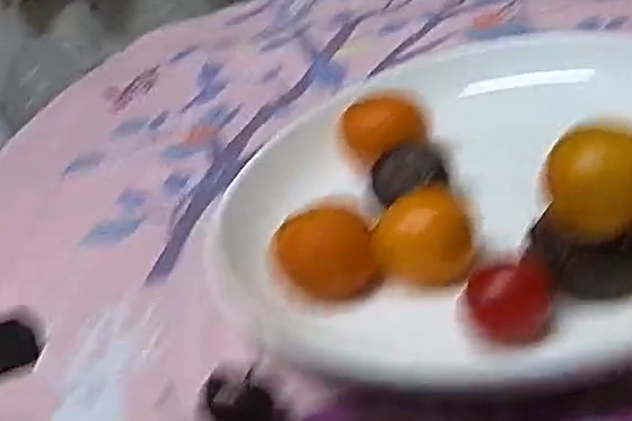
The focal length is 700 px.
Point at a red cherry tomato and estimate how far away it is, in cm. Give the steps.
Position in the image: (508, 299)
Endpoints: (468, 313), (553, 292)
Apparent size = sqrt((553 - 468)^2 + (313 - 292)^2) = 88 px
Real size: about 2.9 cm
Distance from the camera = focal length * real size / apparent size = 700 * 2.9 / 88 = 23.1 cm
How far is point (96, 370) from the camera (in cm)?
31.4
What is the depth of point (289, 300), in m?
0.280
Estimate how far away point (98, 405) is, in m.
0.293
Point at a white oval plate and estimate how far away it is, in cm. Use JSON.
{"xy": [502, 101], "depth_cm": 36.1}
